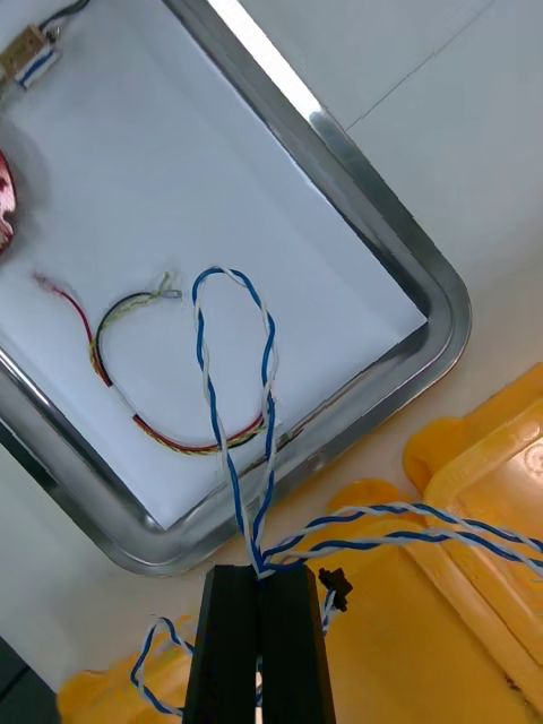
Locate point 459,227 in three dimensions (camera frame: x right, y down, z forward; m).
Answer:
(0.114, -0.077, 0.256)

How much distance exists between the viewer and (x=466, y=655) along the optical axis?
0.301m

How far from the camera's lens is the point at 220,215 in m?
0.260

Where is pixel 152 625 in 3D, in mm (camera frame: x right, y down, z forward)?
(-76, 183, 308)

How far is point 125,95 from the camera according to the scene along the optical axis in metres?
0.251

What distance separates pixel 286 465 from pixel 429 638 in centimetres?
16.8

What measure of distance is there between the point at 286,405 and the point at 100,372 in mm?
118

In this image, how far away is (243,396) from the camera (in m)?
0.277

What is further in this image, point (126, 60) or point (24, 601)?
point (24, 601)

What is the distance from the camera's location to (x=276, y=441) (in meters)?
0.276

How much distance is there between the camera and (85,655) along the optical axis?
32.1 cm

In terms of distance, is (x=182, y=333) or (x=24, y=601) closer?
(x=182, y=333)

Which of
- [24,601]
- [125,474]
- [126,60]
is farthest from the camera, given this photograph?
[24,601]

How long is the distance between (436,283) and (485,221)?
59mm

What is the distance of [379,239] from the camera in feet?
0.817

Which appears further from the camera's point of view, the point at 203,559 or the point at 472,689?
the point at 472,689

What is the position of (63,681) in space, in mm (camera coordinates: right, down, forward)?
(-146, 236, 325)

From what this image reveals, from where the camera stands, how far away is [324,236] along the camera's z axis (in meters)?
0.258

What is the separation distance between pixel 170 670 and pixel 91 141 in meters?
0.306

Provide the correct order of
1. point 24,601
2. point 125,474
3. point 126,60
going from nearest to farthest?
point 126,60, point 125,474, point 24,601

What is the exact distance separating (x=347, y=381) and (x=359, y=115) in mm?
152

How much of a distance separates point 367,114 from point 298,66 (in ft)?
0.154

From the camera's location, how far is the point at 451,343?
0.235m
